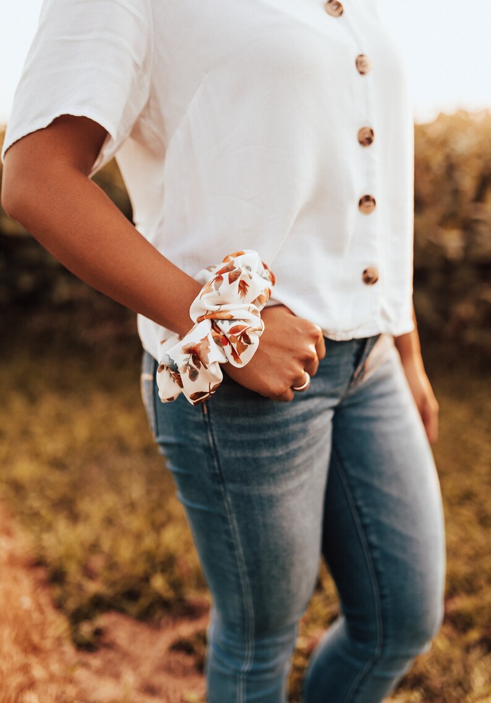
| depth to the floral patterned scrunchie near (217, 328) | 36.6 inches |
